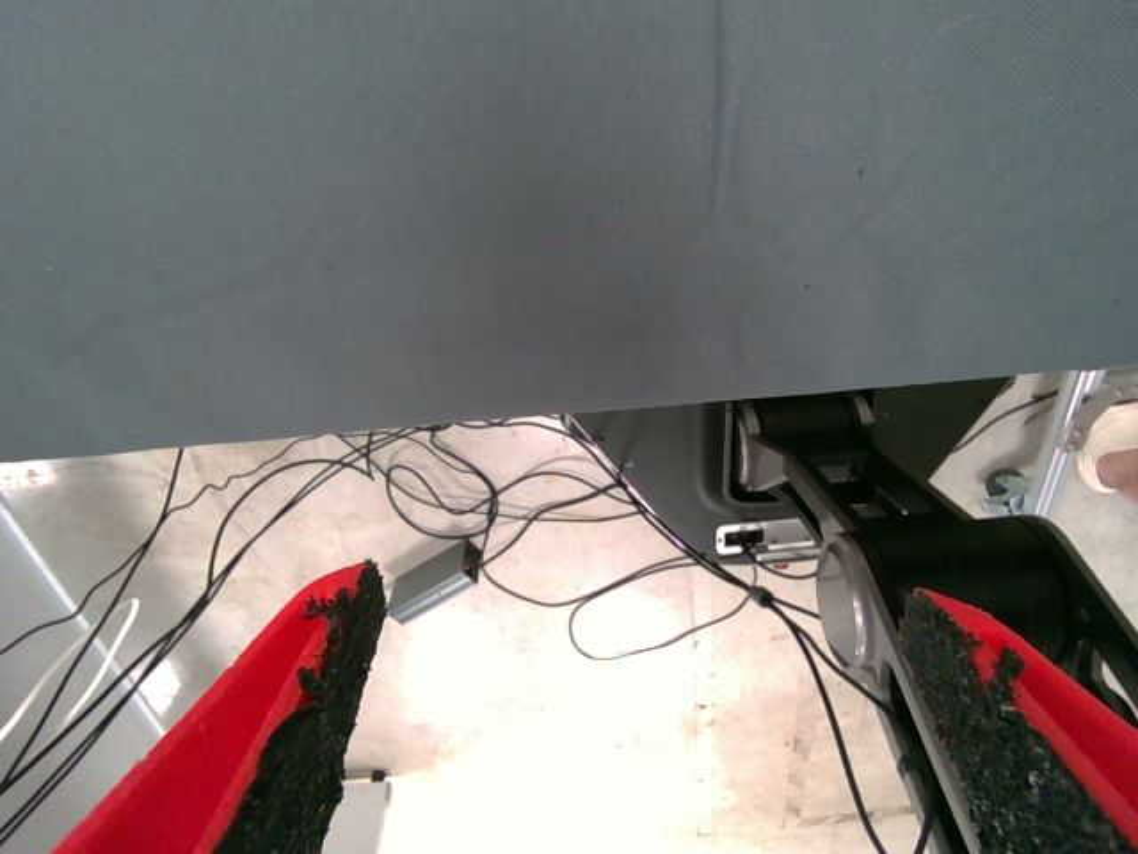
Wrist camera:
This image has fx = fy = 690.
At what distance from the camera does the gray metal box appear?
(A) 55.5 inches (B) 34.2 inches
A
